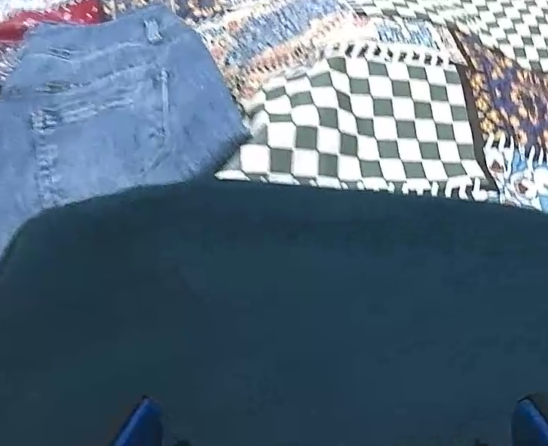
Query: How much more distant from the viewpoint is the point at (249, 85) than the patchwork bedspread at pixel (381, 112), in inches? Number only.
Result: 2.4
